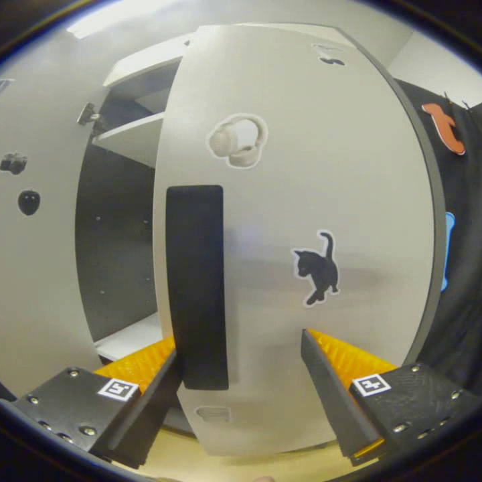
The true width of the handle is 0.031 metres.
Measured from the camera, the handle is 0.113 metres away.
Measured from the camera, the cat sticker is 0.146 metres away.
